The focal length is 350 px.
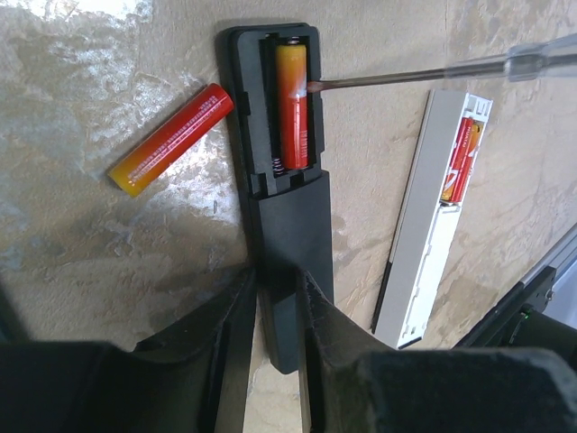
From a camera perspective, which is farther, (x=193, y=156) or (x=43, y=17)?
(x=193, y=156)

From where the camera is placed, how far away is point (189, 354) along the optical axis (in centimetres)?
6.4

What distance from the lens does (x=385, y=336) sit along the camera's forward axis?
0.716 ft

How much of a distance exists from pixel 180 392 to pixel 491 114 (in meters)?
0.26

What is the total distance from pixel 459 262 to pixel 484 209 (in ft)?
0.15

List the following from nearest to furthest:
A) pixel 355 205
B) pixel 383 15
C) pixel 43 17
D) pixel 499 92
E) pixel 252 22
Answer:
pixel 43 17, pixel 252 22, pixel 383 15, pixel 355 205, pixel 499 92

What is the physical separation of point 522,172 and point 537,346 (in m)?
0.19

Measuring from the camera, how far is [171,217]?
4.81 inches

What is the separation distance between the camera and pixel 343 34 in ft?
0.46

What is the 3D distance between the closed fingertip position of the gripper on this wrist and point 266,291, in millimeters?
7

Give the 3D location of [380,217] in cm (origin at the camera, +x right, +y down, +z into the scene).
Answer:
(4.8, -0.1, 19.7)

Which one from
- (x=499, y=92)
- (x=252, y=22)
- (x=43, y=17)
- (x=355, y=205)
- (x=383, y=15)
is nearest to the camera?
(x=43, y=17)

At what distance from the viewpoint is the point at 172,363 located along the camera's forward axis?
0.174 feet

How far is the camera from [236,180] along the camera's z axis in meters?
0.13

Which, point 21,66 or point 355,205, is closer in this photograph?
point 21,66

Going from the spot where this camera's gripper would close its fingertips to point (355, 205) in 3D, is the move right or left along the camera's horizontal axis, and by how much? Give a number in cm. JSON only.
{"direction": "right", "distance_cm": 3.9}

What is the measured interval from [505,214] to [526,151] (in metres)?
0.06

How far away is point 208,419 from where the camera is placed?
71 millimetres

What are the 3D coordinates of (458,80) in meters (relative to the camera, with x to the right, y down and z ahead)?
(0.093, -0.079, 0.198)

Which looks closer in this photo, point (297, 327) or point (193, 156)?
point (193, 156)

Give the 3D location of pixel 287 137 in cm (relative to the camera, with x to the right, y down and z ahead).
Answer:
(-0.3, -2.9, 12.7)

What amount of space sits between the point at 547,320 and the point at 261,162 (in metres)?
0.40

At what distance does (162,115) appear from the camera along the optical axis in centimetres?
10.9

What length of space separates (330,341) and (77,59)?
96 millimetres

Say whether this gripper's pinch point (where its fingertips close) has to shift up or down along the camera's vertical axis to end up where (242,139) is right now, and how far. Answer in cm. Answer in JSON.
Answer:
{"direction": "up", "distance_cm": 5.2}

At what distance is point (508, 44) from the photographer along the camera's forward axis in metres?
0.22

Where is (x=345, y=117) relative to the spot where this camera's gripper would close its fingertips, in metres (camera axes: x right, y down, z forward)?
(0.031, -0.070, 0.008)
